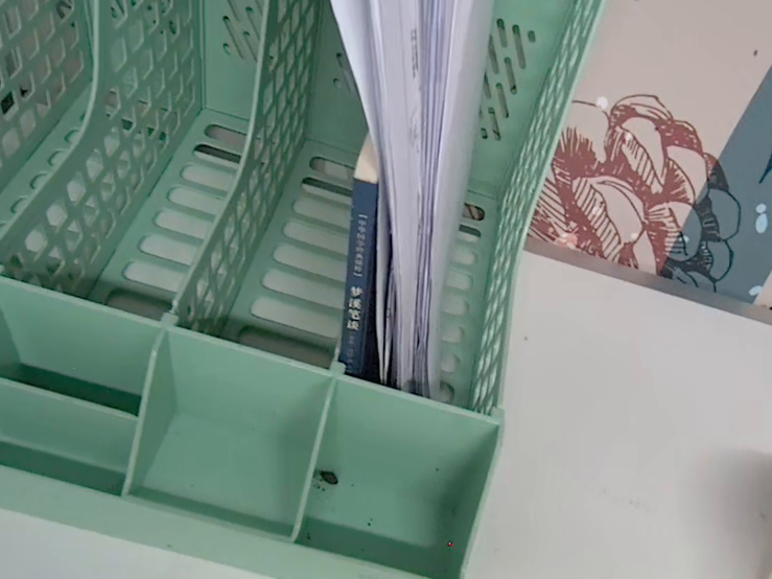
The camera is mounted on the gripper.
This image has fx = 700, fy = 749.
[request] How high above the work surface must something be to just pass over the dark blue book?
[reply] Approx. 18.7 cm.
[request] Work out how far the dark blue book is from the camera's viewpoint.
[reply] Approx. 33.3 cm.
